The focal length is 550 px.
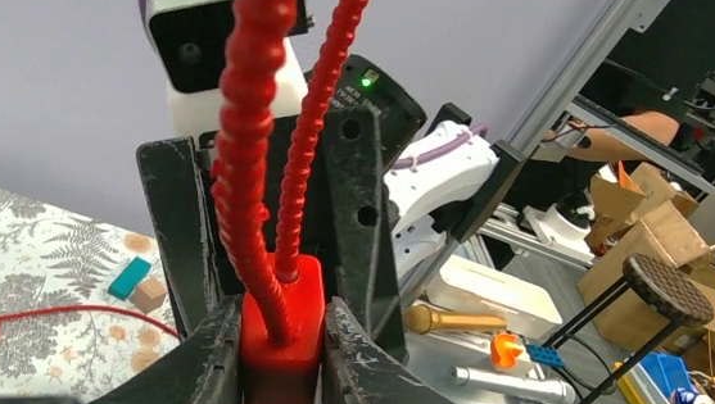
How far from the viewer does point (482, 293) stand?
102.0 cm

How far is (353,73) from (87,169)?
620mm

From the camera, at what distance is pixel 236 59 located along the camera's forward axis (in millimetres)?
68

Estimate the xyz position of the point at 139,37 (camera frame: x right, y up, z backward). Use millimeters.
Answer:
(-279, 210, -687)

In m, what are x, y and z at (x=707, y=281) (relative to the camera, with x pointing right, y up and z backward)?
(1.733, -0.405, -2.951)

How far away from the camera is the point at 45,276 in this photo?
65.4 centimetres

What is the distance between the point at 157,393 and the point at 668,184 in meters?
4.020

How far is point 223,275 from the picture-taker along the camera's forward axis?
19.9 centimetres

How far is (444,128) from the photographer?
50.6cm

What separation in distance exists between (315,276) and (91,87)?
695 mm

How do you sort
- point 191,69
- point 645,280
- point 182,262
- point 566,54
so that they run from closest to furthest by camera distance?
point 182,262
point 191,69
point 566,54
point 645,280

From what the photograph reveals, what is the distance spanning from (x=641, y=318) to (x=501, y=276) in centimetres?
210.4

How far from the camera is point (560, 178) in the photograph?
1.451 m

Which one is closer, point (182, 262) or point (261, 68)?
point (261, 68)

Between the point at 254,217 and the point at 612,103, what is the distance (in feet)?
3.223

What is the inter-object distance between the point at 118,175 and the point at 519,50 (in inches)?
22.92

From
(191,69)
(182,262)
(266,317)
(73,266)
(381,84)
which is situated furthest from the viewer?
(73,266)

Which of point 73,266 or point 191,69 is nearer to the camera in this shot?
point 191,69

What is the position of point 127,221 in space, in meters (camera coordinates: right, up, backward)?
(-0.360, -0.029, -0.826)

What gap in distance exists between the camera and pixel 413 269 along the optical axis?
0.937 m

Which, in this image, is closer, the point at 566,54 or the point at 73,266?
the point at 73,266

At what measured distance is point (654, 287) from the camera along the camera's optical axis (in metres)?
2.017

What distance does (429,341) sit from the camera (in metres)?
0.926
